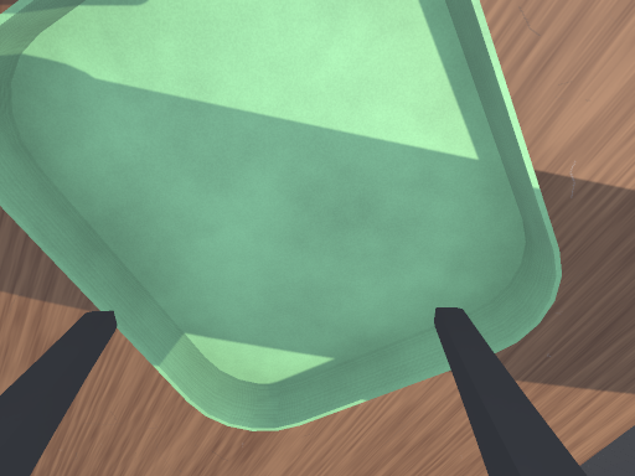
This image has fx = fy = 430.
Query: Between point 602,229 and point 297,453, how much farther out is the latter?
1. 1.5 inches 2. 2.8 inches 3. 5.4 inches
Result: 2
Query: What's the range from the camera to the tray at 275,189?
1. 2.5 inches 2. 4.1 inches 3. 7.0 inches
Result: 3
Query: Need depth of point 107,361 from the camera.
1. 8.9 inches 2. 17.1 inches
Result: 1
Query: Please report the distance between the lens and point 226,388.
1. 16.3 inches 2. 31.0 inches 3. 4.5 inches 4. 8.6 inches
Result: 4
